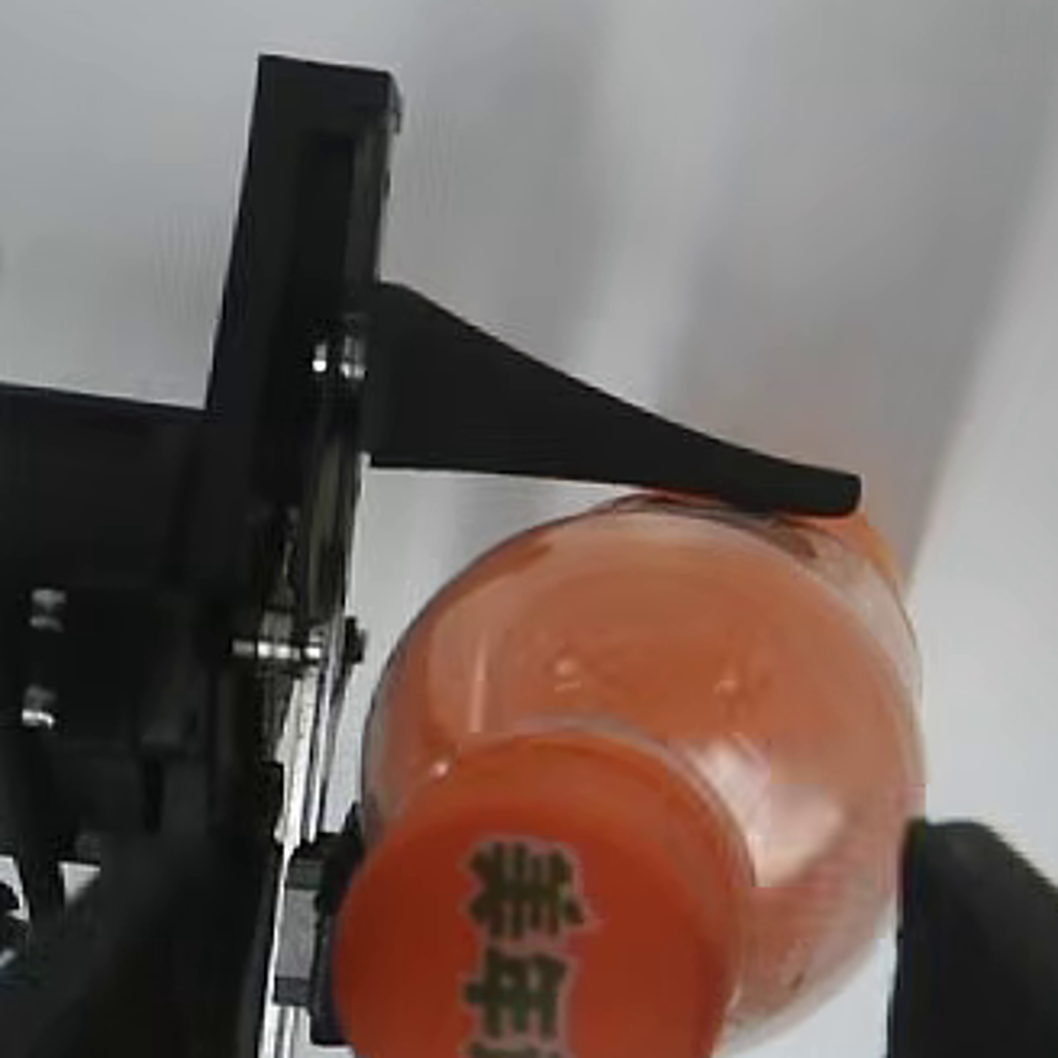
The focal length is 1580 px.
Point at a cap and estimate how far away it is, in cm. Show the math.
Location: (540, 930)
Edges: (352, 883), (726, 1008)
Apparent size = sqrt((726 - 352)^2 + (1008 - 883)^2) = 394 px
True size: about 2.9 cm
Depth = focal length * true size / apparent size = 1580 * 2.9 / 394 = 11.6 cm
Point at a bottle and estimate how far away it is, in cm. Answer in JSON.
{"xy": [646, 746], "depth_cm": 12.6}
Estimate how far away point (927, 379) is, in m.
0.34
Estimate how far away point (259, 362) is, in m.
0.22
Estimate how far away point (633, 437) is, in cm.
22.0
